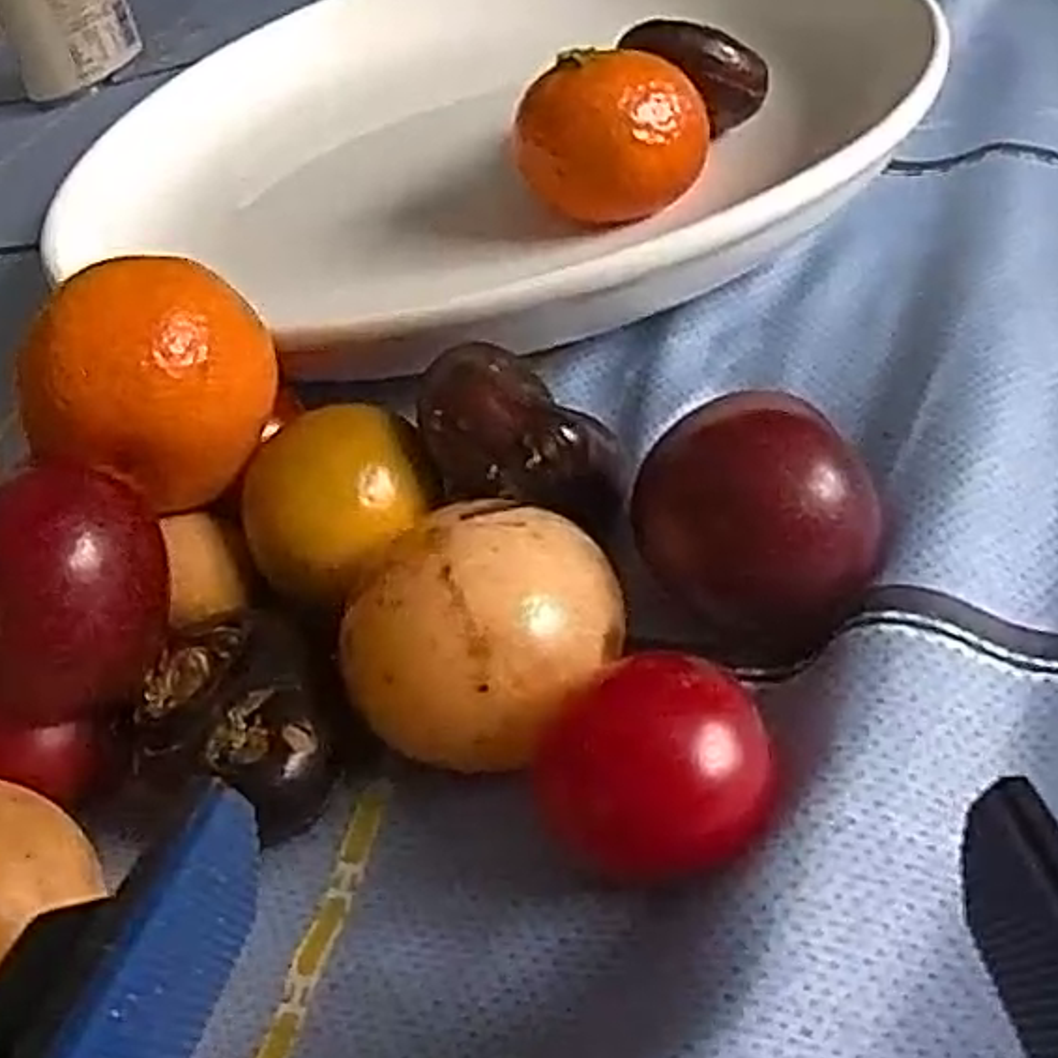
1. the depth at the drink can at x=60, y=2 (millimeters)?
473 millimeters
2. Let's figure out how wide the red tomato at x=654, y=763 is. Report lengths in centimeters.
3.2 centimeters
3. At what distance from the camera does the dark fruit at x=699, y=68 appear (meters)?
0.280 meters
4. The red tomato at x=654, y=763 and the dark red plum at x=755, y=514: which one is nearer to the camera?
the red tomato
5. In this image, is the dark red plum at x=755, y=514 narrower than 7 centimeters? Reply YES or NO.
YES
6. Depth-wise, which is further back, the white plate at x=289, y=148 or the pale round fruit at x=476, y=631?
the white plate
